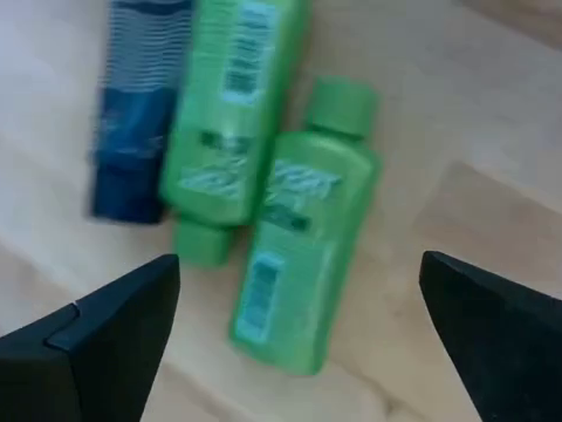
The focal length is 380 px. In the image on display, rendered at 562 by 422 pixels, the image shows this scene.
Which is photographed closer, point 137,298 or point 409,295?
point 137,298

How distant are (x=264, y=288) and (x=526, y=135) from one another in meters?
0.10

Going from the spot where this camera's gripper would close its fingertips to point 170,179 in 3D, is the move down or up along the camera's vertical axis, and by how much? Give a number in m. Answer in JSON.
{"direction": "up", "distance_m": 0.029}

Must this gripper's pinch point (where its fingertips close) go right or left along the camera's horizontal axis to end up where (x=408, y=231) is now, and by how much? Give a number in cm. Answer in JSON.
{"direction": "right", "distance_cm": 3.8}

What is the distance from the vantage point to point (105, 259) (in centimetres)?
17.2

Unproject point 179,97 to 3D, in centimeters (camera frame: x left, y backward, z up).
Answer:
(3.4, -12.8, 3.8)

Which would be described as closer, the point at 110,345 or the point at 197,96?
the point at 110,345

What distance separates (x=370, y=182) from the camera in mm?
122

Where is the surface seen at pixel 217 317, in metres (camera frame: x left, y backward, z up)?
(0.027, -0.162, -0.045)

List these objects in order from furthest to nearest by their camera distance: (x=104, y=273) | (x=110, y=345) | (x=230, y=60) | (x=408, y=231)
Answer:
1. (x=104, y=273)
2. (x=408, y=231)
3. (x=230, y=60)
4. (x=110, y=345)

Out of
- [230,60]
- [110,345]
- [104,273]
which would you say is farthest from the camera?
[104,273]

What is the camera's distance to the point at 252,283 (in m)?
0.13

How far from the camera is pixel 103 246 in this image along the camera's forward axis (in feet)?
0.56

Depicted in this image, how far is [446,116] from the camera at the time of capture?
0.13m

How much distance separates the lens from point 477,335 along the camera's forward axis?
0.273ft

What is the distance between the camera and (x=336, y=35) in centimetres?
13.7

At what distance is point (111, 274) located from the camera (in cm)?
17.2

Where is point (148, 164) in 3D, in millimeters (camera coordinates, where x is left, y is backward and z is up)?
(48, -136, 17)

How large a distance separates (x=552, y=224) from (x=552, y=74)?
49mm

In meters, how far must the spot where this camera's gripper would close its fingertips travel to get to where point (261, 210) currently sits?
0.03

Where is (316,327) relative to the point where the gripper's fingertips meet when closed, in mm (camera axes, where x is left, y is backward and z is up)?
(-3, -16, -20)

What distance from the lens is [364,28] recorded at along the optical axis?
13.5 centimetres

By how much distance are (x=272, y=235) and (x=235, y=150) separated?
30mm

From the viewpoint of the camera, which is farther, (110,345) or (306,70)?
(306,70)

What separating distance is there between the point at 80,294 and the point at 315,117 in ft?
0.45

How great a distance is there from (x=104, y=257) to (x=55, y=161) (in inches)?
1.95

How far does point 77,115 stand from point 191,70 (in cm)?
7.4
